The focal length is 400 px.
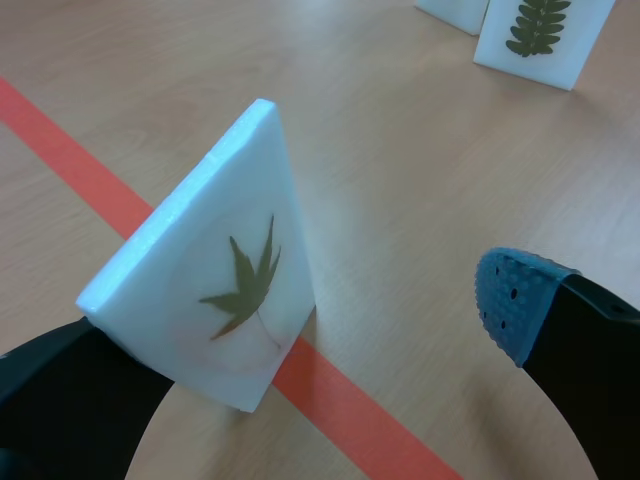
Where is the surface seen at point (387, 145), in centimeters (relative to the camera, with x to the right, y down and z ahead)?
(3.4, -5.5, 21.0)

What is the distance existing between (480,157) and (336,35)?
0.145 metres

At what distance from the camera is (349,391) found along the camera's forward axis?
0.137m

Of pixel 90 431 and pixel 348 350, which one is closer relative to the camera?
pixel 90 431

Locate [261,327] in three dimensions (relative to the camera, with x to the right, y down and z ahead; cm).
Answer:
(-1.8, 2.3, 11.5)

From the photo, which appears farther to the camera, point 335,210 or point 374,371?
point 335,210

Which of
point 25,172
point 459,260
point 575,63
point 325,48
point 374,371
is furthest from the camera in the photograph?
point 325,48

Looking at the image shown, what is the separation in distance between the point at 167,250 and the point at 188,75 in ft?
0.717

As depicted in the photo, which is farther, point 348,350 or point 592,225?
point 592,225

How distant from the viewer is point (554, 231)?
0.577 feet

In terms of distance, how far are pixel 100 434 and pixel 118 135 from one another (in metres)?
0.185

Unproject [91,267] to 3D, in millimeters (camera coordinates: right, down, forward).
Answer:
(-100, 8, 168)

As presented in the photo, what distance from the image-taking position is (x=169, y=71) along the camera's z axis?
253mm

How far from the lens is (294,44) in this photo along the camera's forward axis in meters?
0.269

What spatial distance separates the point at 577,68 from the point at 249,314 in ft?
0.810

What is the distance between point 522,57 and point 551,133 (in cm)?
6.3

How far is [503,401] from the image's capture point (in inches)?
5.30

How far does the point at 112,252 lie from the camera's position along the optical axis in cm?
17.3

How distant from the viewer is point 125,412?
8.6 cm

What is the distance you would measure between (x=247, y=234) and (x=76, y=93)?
22.2cm

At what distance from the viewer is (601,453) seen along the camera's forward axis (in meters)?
0.082

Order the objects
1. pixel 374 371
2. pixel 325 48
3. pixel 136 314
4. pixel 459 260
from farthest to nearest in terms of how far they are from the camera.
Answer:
1. pixel 325 48
2. pixel 459 260
3. pixel 374 371
4. pixel 136 314

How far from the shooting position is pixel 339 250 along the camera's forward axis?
0.563 ft
